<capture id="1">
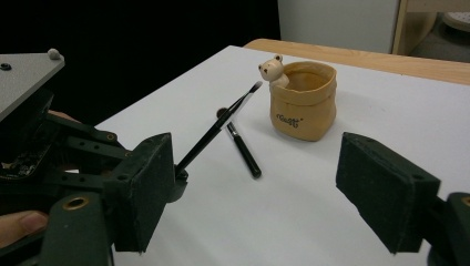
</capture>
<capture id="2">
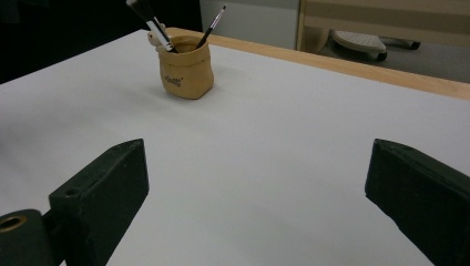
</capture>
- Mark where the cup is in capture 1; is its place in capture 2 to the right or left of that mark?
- left
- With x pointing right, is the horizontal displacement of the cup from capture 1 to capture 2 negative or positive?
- negative
